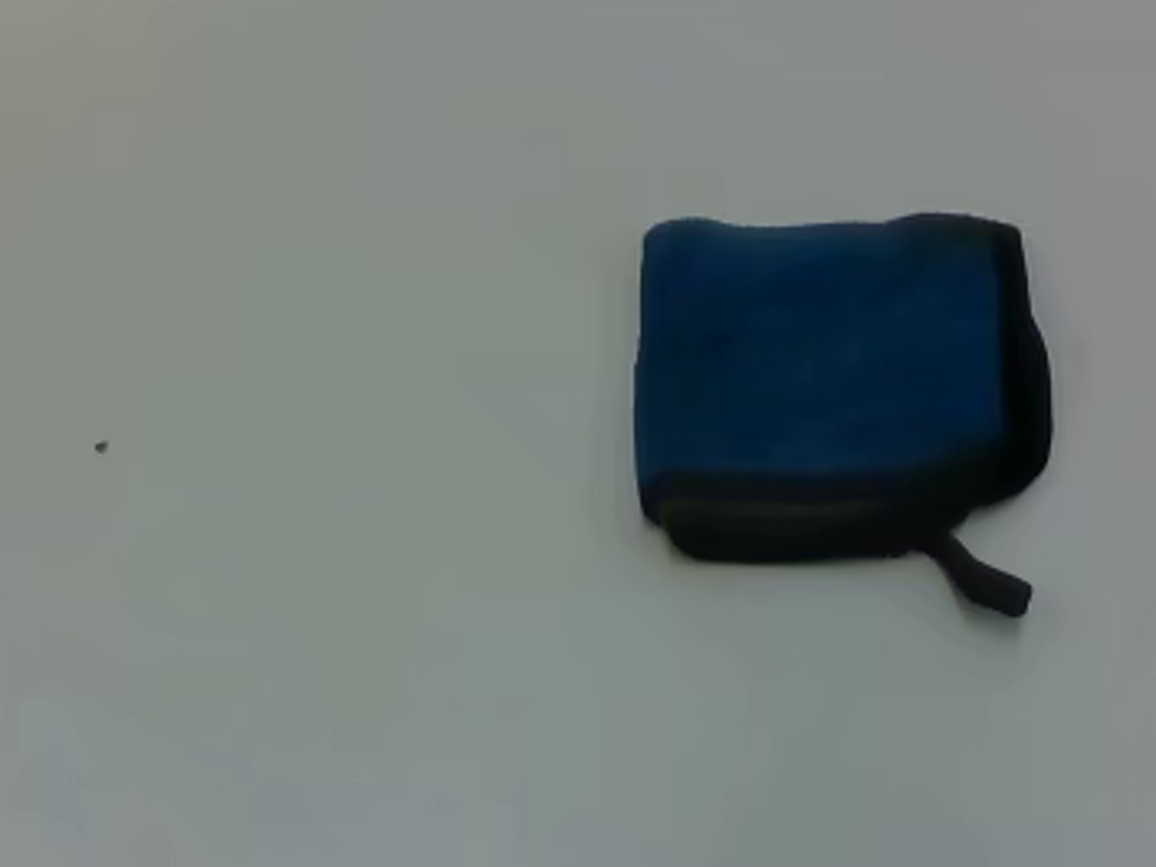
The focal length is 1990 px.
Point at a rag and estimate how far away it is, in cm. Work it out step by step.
Pixel: (832, 385)
Edge pixels: (635, 415), (1049, 415)
Size in pixels = 1049 - 635 = 414 px
Actual size: about 11.6 cm
Distance = focal length * actual size / size in pixels = 1990 * 11.6 / 414 = 55.8 cm
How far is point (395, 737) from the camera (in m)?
0.54
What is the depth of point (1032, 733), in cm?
52.8
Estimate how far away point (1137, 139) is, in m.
0.64
